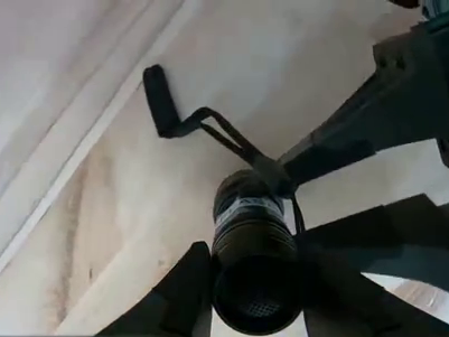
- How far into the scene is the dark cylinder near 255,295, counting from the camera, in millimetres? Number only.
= 94
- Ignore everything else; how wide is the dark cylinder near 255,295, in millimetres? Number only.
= 22
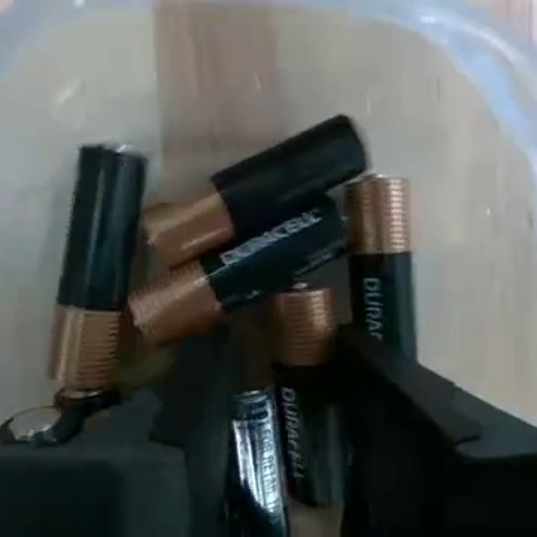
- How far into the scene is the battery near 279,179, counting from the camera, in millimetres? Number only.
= 98
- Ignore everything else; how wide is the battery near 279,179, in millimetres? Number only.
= 14
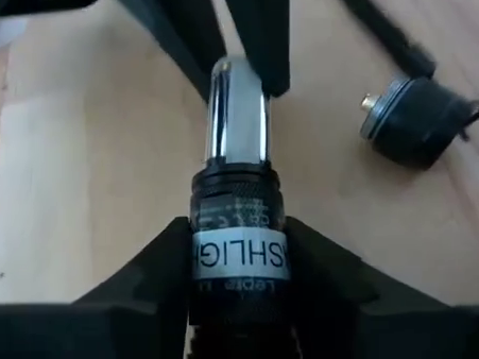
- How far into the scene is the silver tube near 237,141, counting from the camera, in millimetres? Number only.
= 100
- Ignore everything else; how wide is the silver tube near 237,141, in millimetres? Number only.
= 19
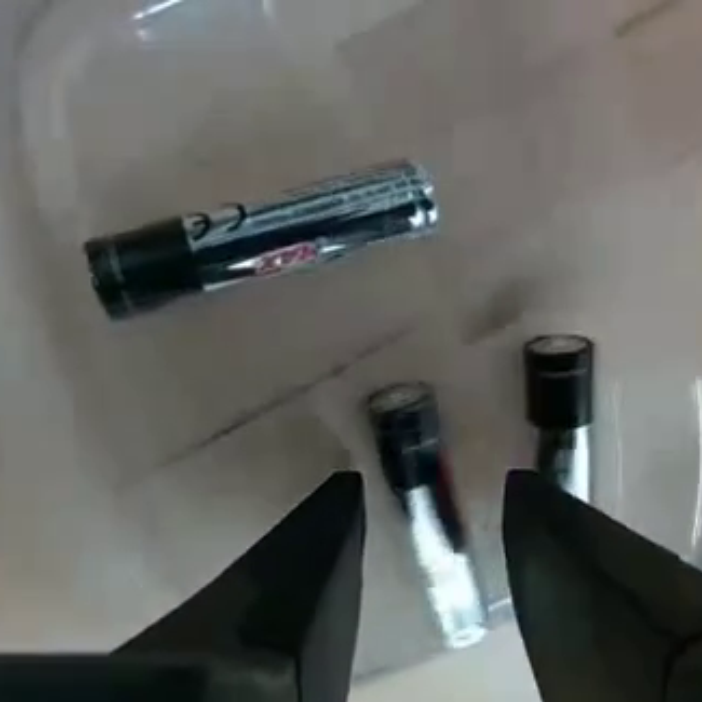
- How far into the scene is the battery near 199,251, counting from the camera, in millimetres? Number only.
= 97
